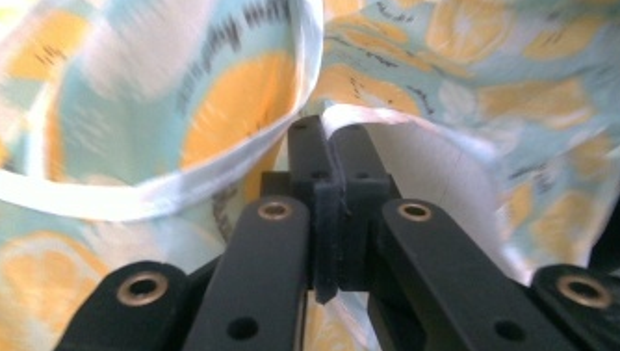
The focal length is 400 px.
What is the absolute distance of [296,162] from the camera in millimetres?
98

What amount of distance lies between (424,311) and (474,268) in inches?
0.43

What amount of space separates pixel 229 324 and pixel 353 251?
4.5cm

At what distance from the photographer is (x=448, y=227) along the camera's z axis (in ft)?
0.251

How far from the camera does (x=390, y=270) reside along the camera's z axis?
7.9cm

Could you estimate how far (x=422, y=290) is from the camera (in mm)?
64

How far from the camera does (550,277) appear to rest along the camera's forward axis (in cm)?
6.6

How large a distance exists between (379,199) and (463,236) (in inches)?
0.85

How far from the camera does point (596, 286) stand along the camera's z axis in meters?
0.065

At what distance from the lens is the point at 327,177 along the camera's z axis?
0.091 meters

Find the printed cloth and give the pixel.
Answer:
(476,51)

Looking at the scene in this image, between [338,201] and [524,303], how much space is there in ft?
0.137

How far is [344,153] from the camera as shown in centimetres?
10.2

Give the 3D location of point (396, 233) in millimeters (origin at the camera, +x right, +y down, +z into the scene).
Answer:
(16, 11, 75)

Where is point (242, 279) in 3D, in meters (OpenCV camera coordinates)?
(-0.011, 0.016, 0.062)
